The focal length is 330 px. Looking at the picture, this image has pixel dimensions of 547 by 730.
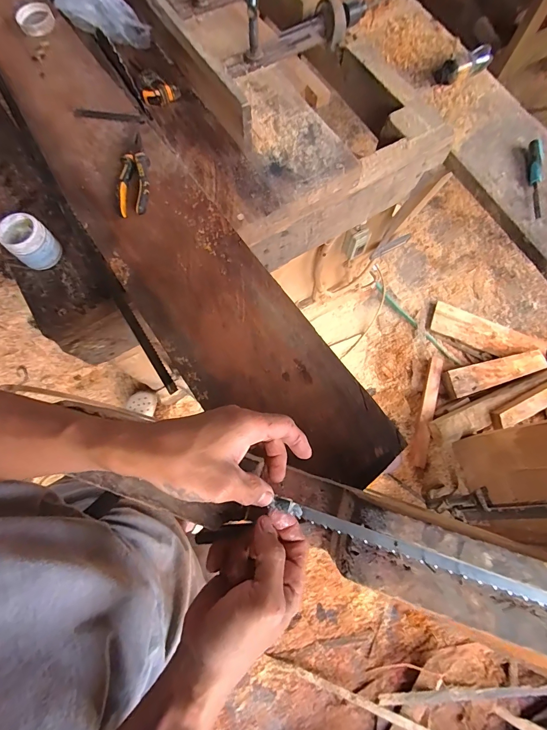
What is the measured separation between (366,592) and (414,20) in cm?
182.1

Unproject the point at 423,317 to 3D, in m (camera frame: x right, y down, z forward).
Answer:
(0.663, -0.208, 1.471)

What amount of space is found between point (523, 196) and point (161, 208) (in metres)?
0.86

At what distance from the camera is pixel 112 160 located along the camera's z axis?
0.61 metres

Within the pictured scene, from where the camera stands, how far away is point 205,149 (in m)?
0.70

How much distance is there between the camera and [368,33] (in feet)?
3.13

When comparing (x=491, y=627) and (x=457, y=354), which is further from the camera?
(x=457, y=354)

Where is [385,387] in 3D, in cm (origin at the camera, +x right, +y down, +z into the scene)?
(47.0, 9.3, 139.7)

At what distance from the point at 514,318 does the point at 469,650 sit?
4.231 ft

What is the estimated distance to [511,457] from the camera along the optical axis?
1.08 m

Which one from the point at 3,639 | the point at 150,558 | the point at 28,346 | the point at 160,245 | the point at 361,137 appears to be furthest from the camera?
the point at 361,137

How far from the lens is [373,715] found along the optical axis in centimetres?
105.8

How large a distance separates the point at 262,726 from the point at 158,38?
1.93m

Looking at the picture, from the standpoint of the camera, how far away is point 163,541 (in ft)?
1.58

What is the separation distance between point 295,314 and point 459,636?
1291mm

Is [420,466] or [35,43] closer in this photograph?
[35,43]

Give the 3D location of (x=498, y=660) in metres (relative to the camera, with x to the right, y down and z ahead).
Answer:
(0.767, 1.008, 1.136)

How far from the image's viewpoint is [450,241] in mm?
1615

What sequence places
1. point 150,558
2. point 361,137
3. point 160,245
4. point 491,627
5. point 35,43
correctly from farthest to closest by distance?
point 361,137 > point 35,43 > point 160,245 > point 150,558 > point 491,627

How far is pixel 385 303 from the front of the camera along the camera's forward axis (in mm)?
1486

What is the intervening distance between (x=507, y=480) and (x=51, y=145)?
5.013 ft

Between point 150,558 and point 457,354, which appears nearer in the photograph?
point 150,558

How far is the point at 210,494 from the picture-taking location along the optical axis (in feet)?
0.80
